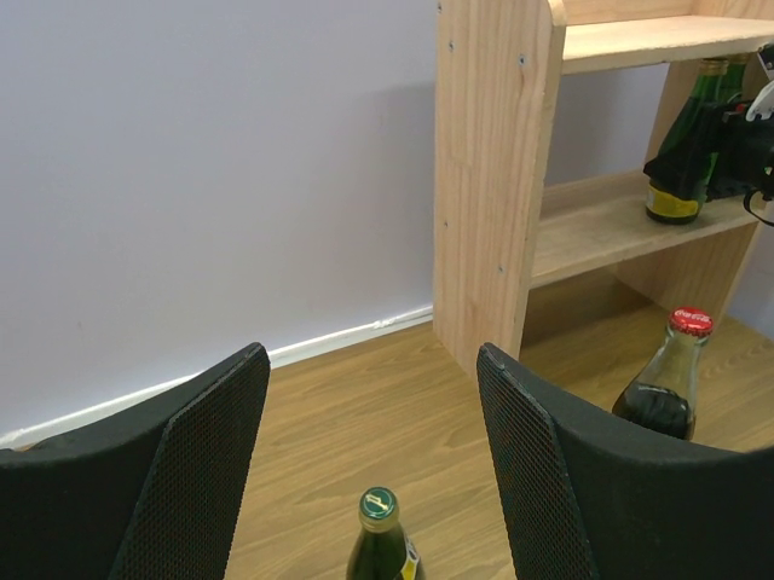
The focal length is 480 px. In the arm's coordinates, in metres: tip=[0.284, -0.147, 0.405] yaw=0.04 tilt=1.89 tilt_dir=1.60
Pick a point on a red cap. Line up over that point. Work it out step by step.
Red cap: at (689, 320)
Where the gripper would land: below the picture
Error right in the picture ≈ 0.211 m
Error up in the picture ≈ 0.151 m
Picture right, in the arm's axes = (cos(yaw), sin(yaw)) = (cos(0.04), sin(0.04)) = (0.999, 0.040)
Picture up, in the arm's axes = (-sin(yaw), cos(yaw)) = (-0.040, 0.999)
Move = error right × picture right + error up × picture up = 0.211 × (0.999, 0.040) + 0.151 × (-0.040, 0.999) = (0.205, 0.159) m
Goal = tip + move = (0.284, -0.147) + (0.205, 0.159) = (0.489, 0.012) m
Distance to move = √(0.205² + 0.159²) = 0.259 m
Lined up to begin with (within 0.02 m)? 0.259 ≥ 0.02, so no
